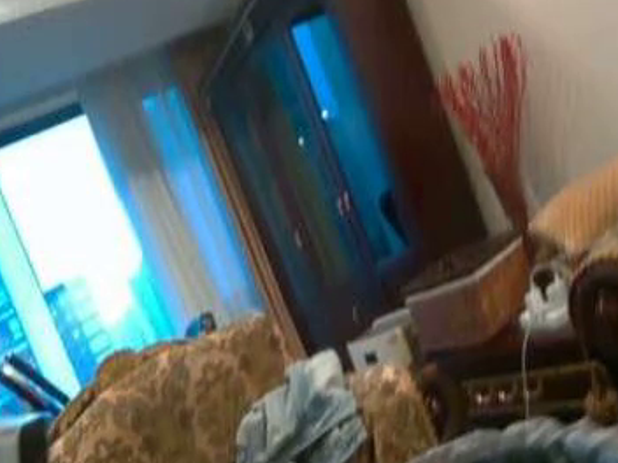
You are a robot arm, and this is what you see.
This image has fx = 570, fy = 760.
What distance is there between the point at x=34, y=21 and the point at x=494, y=86? In feet, please. A rough figure will do. Leave out the unit. Answer: 7
Give the range difference of the point at x=436, y=256 relative to the point at x=104, y=418. In feet, please. A rough figure will do. Leave out the unit. Answer: 3
So how far is the point at x=422, y=383 from the point at x=104, y=418? In feet, please. A rough figure will do. Leave out the unit. Answer: 3
Estimate the camera's range to the point at x=494, y=86. In feet, please. A rough figure will do. Leave out the unit. Answer: 8
Which is at less depth: the point at x=422, y=383 or the point at x=510, y=288? Answer: point at x=422, y=383
What's the depth to the point at x=85, y=446? In feet, please. A rough figure will do. Leave out the unit. Answer: 5
